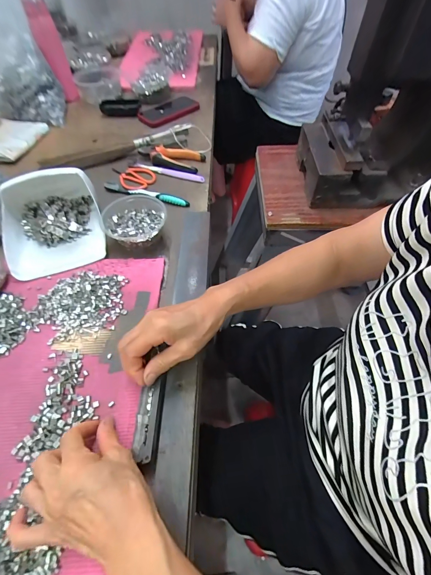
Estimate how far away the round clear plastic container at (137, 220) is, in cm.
48.2
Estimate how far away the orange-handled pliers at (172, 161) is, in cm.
63.8
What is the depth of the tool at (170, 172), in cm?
61.5
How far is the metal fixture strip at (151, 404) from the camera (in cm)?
31.1
